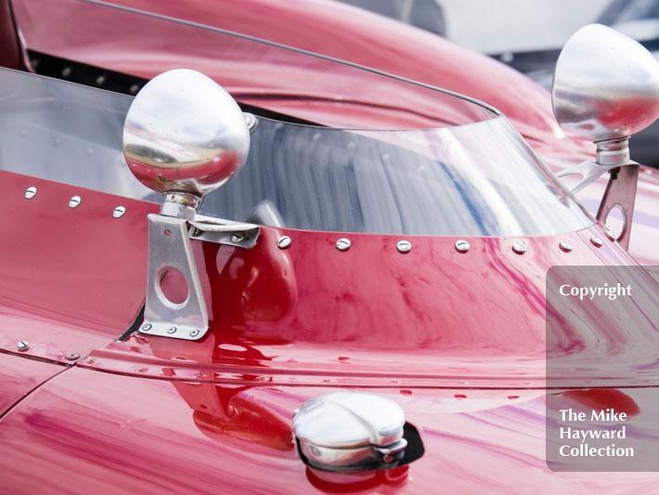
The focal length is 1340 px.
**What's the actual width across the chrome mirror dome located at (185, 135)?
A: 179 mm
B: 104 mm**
B

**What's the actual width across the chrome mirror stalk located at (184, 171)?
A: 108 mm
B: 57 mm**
A

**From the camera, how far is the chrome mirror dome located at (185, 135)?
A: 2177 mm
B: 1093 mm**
B

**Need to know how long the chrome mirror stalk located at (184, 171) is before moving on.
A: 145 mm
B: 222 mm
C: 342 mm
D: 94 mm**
B

